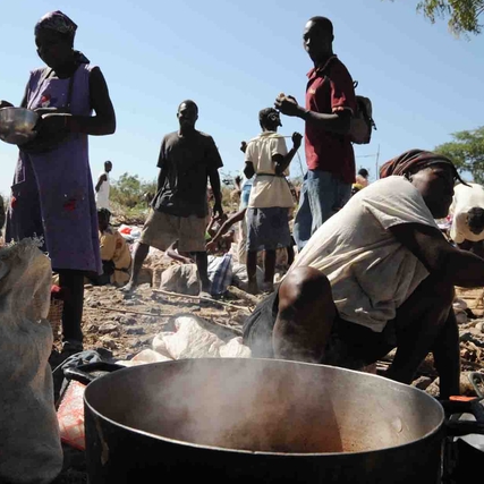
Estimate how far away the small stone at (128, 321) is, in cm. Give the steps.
Opposite edges: (118, 320), (136, 321)
Real size: about 13.0 cm
Size in the image = sqrt((136 - 118)^2 + (321 - 320)^2) = 18 px
Focal length: about 650 px
Distance from the camera = focal length * real size / size in the image = 650 * 13.0 / 18 = 469.4 cm
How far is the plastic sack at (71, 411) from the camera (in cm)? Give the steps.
Opposite edges: (71, 380), (70, 446)
Real size: about 23.7 cm
Size in the image = sqrt((71 - 70)^2 + (446 - 380)^2) = 66 px
Distance from the camera = focal length * real size / size in the image = 650 * 23.7 / 66 = 233.4 cm
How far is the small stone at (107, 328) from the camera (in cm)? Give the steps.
Opposite edges: (98, 328), (120, 325)
Real size: about 14.6 cm
Size in the image = sqrt((120 - 98)^2 + (328 - 325)^2) = 22 px
Distance from the camera = focal length * real size / size in the image = 650 * 14.6 / 22 = 431.4 cm
